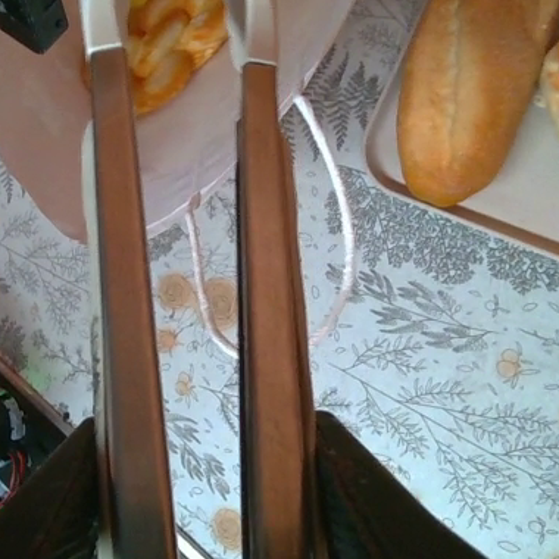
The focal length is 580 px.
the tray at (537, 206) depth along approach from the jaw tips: 23 cm
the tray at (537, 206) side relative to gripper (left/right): Right
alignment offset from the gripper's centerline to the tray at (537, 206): 19 cm to the right / 5 cm down
